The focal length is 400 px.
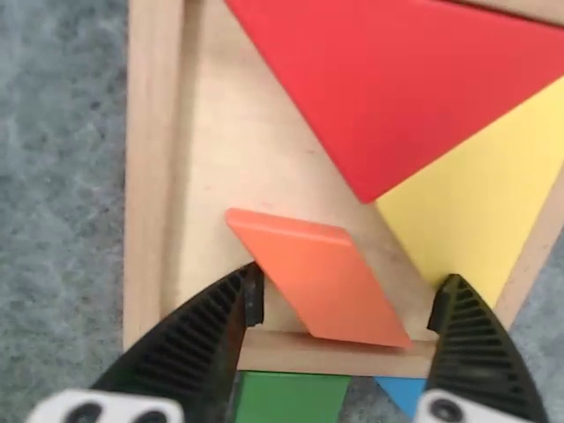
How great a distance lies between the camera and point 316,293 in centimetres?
11.7

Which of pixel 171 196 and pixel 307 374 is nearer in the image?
pixel 171 196

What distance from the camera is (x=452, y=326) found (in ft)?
0.315

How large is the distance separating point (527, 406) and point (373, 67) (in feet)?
0.256

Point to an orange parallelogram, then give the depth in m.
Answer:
(322, 278), 0.115 m

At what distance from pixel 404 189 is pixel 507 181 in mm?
29

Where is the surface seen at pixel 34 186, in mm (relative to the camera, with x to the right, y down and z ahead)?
(-65, -6, 102)

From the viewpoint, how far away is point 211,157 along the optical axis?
0.104m

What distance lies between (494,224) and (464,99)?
3.8cm

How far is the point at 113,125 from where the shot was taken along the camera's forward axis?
98mm

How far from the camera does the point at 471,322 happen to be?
0.315 ft

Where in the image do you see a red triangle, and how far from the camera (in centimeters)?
[397, 79], 9.7 centimeters

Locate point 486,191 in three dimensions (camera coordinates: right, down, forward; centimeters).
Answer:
(5.5, -0.6, 11.1)

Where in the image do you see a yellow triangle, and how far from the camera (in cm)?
[467,195], 11.0 cm

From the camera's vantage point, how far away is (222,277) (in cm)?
12.0

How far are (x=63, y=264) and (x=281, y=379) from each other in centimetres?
7.6

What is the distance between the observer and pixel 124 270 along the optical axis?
0.111 metres

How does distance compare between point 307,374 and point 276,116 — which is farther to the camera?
point 307,374

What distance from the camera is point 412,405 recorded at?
14.7 centimetres
